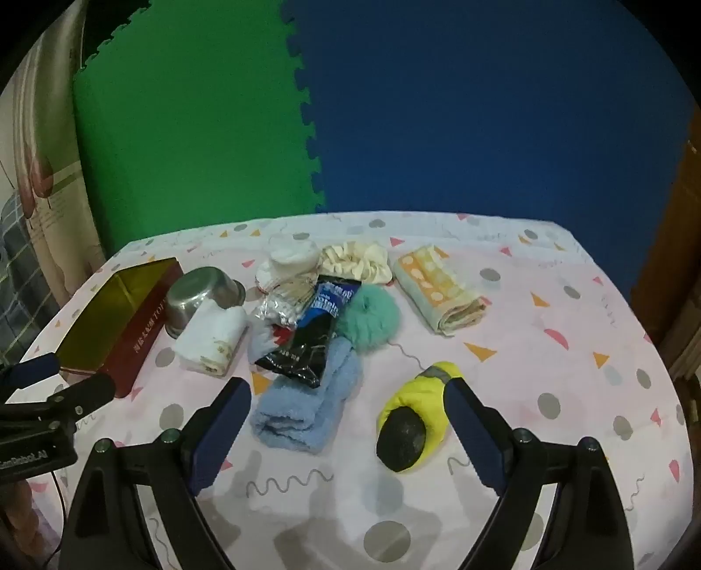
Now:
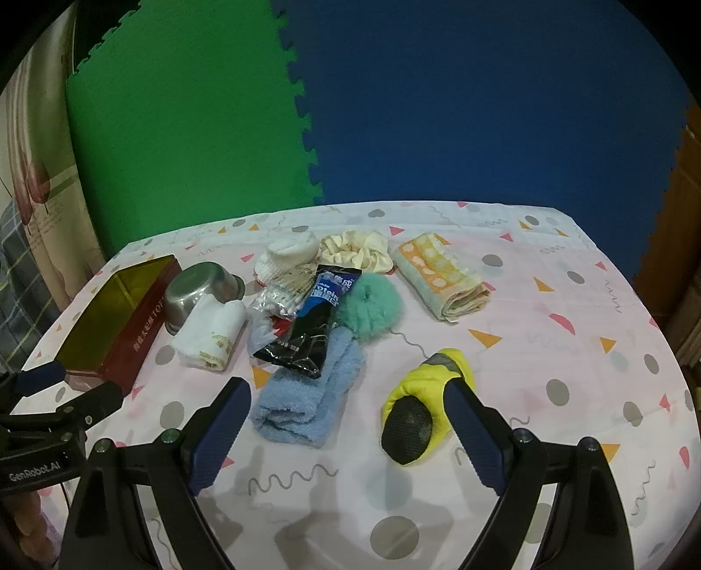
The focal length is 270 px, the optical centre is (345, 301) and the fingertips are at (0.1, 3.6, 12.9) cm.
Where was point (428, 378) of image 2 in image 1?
[423, 390]
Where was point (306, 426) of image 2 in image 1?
[304, 433]
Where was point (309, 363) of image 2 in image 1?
[309, 372]
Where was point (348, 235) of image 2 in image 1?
[349, 245]
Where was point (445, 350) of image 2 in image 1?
[441, 363]
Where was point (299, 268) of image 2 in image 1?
[300, 277]
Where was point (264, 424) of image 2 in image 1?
[264, 429]
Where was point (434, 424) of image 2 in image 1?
[428, 434]
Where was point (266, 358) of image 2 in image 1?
[267, 365]
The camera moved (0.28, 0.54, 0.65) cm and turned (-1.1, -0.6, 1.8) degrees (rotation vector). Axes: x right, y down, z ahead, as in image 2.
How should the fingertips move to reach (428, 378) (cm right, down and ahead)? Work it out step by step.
Match in image 1: (423, 390)
Lens distortion: small
Corrected for the turn = (423, 390) rotated by (1.1, 0.6, -1.8) degrees = (428, 382)
Parallax in y = 382 − 378 = 4 px, too small to triangulate
Depth ≈ 17.8 cm
Right of the camera ≈ 5.8 cm
Down from the camera ≈ 5.4 cm
Offset = (right, down, depth) − fingertips = (5.8, 5.4, 17.8) − (0.1, 3.6, 12.9) = (5.7, 1.8, 4.9) cm
Would the fingertips close on that exact spot? no
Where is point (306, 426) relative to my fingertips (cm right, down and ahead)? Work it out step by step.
Match in image 1: (304, 433)
Lens distortion: small
Corrected for the turn = (304, 433) rotated by (1.1, 0.6, -1.8) degrees = (311, 428)
Parallax in x = 311 − 306 = 5 px, too small to triangulate
Depth ≈ 17.3 cm
Right of the camera ≈ -2.7 cm
Down from the camera ≈ 8.7 cm
Offset = (right, down, depth) − fingertips = (-2.7, 8.7, 17.3) − (0.1, 3.6, 12.9) = (-2.8, 5.1, 4.4) cm
Would the fingertips close on that exact spot? no
